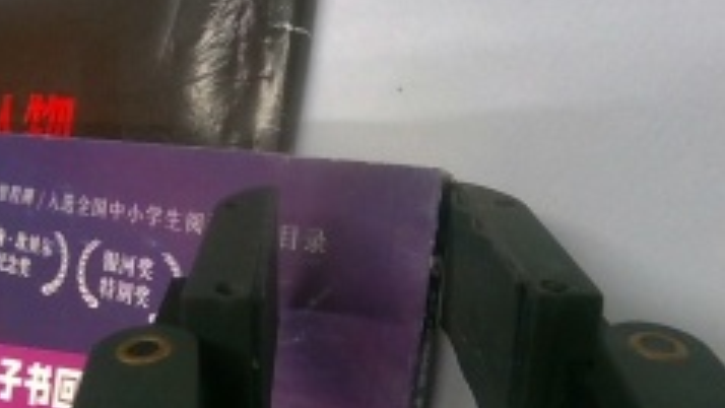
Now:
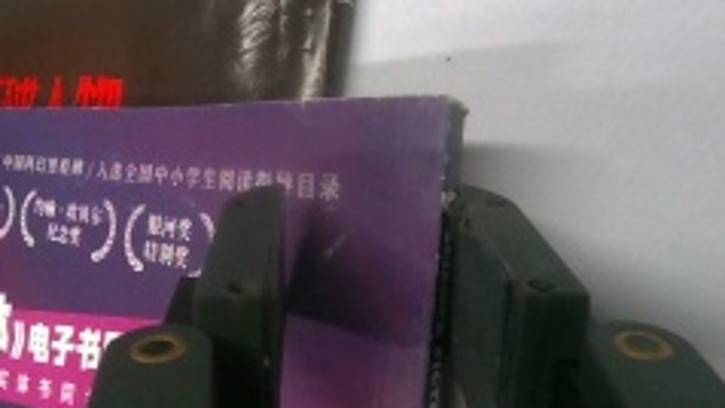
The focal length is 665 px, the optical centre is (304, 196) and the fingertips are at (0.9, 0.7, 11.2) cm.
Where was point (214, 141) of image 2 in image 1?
[178, 180]
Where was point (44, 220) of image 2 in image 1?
out of view
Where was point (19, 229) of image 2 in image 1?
out of view
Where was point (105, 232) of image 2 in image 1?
[56, 265]
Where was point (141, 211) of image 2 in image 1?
[96, 246]
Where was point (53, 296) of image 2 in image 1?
out of view
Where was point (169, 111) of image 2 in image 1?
[130, 145]
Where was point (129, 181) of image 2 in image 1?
[83, 214]
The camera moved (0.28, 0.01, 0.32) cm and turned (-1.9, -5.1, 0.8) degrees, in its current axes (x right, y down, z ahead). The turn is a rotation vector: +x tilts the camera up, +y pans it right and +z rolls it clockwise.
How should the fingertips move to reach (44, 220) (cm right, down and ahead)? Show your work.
In image 1: out of view, so can't triangulate
Depth ≈ 15.7 cm
Right of the camera = (x - centre x) × depth / focal length = (44 - 304) × 15.7 / 665 = -6.1 cm
Down from the camera = (y - centre y) × depth / focal length = (220 - 196) × 15.7 / 665 = 0.6 cm
Offset = (right, down, depth) - fingertips = (-6.1, 0.6, 15.7) - (0.9, 0.7, 11.2) = (-7.0, -0.1, 4.5) cm
If I closed now, would that point be between the fingertips? no
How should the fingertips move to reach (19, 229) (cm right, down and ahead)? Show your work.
In image 1: out of view, so can't triangulate
Depth ≈ 16.3 cm
Right of the camera = (x - centre x) × depth / focal length = (19 - 304) × 16.3 / 665 = -7.0 cm
Down from the camera = (y - centre y) × depth / focal length = (229 - 196) × 16.3 / 665 = 0.8 cm
Offset = (right, down, depth) - fingertips = (-7.0, 0.8, 16.3) - (0.9, 0.7, 11.2) = (-7.9, 0.1, 5.1) cm
If I closed now, would that point be between the fingertips? no
